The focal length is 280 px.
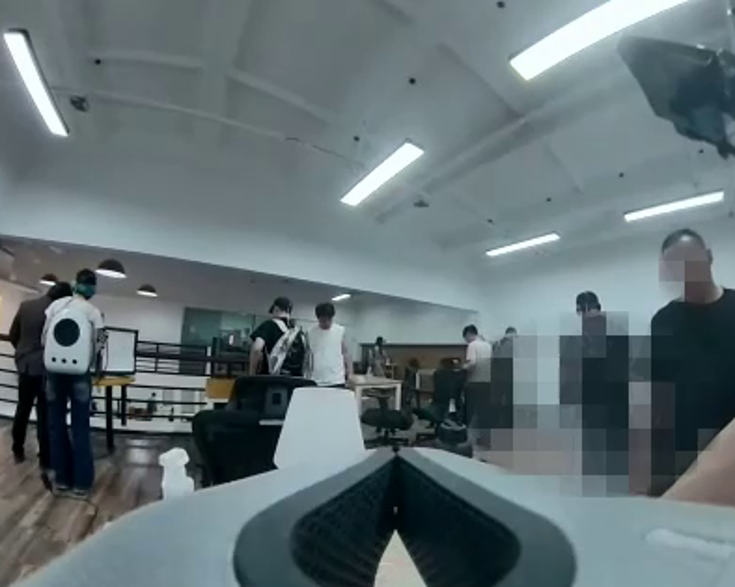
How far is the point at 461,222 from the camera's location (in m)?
4.634

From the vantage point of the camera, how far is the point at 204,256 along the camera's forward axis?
3.335 meters

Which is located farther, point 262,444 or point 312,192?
point 312,192

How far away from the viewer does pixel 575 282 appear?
13.751 feet

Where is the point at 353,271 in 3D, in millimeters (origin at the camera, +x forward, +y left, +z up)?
(4332, 218, 345)

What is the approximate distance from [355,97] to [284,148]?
4.013 ft

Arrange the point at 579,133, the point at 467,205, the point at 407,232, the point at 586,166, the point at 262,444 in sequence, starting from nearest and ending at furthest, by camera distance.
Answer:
the point at 262,444 < the point at 579,133 < the point at 586,166 < the point at 467,205 < the point at 407,232

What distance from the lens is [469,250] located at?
5.455m

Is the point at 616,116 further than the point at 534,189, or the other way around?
the point at 534,189

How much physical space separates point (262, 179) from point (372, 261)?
205.5cm

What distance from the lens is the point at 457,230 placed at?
193.14 inches

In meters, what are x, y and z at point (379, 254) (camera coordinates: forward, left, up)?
(4.621, -0.193, 0.648)

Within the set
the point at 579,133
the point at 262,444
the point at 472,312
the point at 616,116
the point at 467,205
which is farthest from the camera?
the point at 472,312

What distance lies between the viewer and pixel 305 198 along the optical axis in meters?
4.141

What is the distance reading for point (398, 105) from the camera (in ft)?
8.724

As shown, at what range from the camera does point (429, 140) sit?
3.044m

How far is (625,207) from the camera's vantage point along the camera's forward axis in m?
3.122

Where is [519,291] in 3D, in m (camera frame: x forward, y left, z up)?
(5.066, -2.983, 0.066)

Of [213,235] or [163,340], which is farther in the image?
[163,340]

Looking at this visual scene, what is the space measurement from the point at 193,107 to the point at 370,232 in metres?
3.029

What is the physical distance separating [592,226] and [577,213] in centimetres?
53.7

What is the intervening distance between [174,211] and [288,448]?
3.759m

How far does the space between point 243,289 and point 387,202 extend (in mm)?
3566
